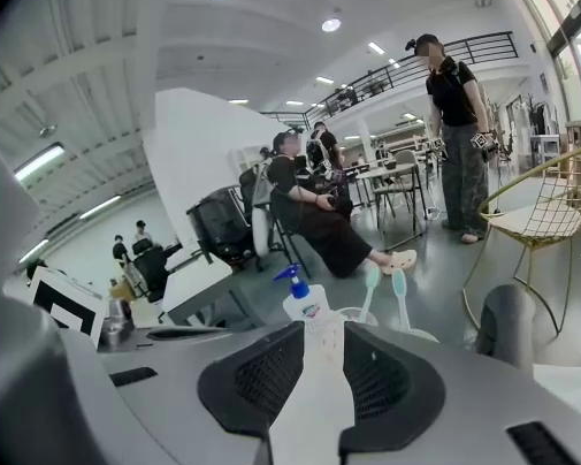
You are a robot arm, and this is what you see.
viewer distance to the point at (350, 111) = 4.94 meters
greater camera distance (the point at (471, 307), the point at (265, 119)) = The point at (265, 119)
3D distance between the point at (325, 185) and the point at (471, 307) = 1.28 meters
the point at (222, 259) observed depth = 2.61 meters
the point at (269, 196) depth (from camera) = 1.33 meters
the point at (199, 219)-the point at (325, 185) closer to camera = The point at (325, 185)
the point at (199, 219) to the point at (222, 259) straight line = 0.71 meters
estimated 3D distance, the point at (265, 119) to the point at (350, 111) = 2.99 meters
